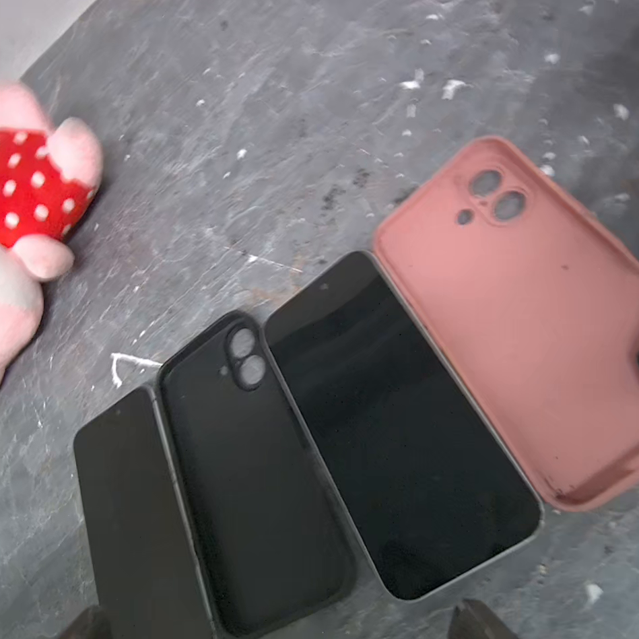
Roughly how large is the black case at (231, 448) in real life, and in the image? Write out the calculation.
Real span: about 15.4 cm
Endpoints: (191, 341), (297, 618)
Span in pixels = sqrt((297 - 191)^2 + (618 - 341)^2) = 297 px
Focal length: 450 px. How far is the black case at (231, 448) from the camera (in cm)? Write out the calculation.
Depth = focal length * real span / span in pixels = 450 * 15.4 / 297 = 23.3 cm
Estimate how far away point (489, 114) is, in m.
0.23
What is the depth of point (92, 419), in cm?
30.4
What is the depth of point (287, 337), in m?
0.25
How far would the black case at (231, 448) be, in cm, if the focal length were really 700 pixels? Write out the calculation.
Depth = focal length * real span / span in pixels = 700 * 15.4 / 297 = 36.3 cm
